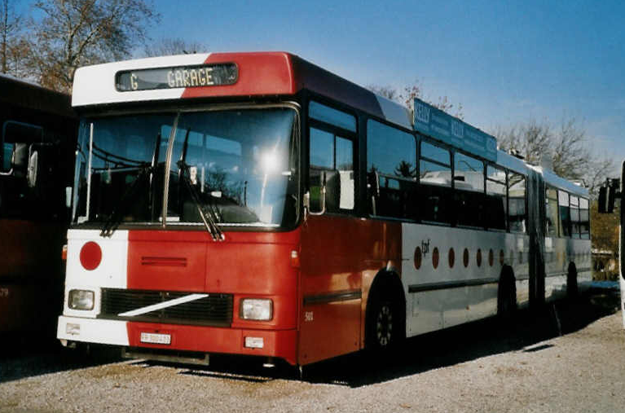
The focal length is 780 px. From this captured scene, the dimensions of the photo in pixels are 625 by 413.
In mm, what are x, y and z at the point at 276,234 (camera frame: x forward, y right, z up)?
(6978, -320, -247)

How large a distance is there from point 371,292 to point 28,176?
149 inches

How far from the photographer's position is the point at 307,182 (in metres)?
7.16

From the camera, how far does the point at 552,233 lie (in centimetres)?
1754

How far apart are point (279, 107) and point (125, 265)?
210 cm

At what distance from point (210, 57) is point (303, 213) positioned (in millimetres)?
1794

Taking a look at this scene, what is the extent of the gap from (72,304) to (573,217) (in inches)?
597

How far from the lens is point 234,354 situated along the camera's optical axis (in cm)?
702

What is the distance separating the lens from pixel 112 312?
24.6ft

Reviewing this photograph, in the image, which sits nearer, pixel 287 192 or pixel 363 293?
pixel 287 192

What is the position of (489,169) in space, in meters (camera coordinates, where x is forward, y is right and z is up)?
(13.08, 2.96, 0.62)

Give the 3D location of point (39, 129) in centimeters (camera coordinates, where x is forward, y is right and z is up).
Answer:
(975, -340, 96)

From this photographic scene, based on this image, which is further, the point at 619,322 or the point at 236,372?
the point at 619,322

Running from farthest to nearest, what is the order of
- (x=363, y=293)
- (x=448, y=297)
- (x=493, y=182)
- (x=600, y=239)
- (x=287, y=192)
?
(x=600, y=239), (x=493, y=182), (x=448, y=297), (x=363, y=293), (x=287, y=192)

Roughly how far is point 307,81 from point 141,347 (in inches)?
116

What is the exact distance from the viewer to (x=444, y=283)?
1075cm

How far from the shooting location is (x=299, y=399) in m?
7.18

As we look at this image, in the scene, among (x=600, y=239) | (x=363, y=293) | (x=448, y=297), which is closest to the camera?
(x=363, y=293)

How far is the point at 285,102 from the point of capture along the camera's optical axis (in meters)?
7.16

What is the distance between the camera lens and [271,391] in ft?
24.7

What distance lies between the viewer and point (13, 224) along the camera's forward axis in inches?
360

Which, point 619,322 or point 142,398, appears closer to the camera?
point 142,398

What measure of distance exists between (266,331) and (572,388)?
344 cm
